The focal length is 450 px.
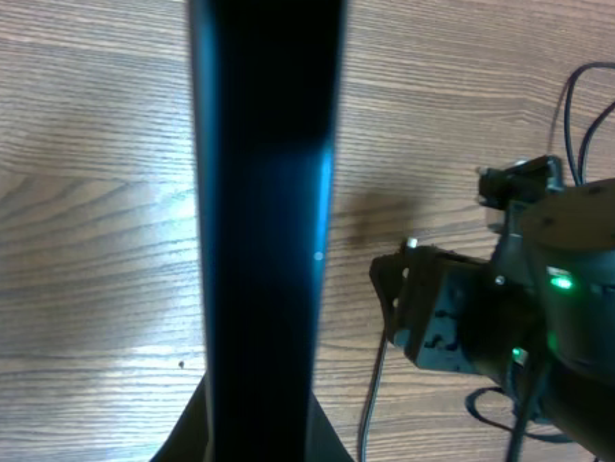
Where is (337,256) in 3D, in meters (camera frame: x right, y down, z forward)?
(0.023, 0.021, 0.371)

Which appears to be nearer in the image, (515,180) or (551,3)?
(515,180)

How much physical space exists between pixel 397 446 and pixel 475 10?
1.287 ft

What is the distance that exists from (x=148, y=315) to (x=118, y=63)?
0.591 ft

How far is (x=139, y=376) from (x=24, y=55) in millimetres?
235

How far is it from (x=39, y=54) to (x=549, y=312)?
32.5cm

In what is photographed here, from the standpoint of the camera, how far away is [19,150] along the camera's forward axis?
0.909 feet

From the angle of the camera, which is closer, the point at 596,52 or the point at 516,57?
the point at 516,57

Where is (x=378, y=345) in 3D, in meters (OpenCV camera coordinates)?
(0.059, 0.098, 0.391)

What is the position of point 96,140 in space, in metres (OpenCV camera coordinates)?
(-0.147, -0.063, 0.295)

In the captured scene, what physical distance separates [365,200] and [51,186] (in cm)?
24.0

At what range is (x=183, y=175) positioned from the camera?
1.049ft

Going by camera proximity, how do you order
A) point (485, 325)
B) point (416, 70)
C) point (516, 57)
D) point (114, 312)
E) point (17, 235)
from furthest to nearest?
point (516, 57) > point (416, 70) > point (114, 312) > point (17, 235) > point (485, 325)

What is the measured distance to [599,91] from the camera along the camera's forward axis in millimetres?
471

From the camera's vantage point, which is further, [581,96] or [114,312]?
[581,96]

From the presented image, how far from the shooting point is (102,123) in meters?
0.296

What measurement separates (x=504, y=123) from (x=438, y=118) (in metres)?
0.072

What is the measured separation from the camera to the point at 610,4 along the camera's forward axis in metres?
0.470

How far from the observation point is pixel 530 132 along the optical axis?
44.1cm

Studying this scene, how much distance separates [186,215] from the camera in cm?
32.2

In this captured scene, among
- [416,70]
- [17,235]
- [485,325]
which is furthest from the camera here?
[416,70]

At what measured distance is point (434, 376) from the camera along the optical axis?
1.361 ft

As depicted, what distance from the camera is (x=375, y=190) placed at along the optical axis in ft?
1.250
